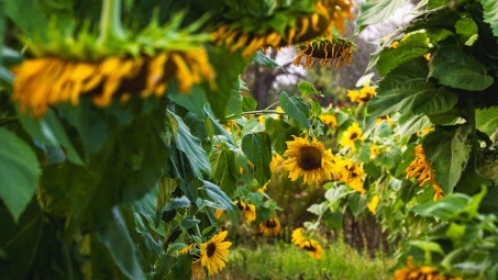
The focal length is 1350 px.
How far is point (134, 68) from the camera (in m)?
1.697
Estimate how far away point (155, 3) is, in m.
2.004
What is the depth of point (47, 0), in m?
1.929
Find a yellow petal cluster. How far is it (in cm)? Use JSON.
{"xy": [104, 78], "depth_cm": 172.4}
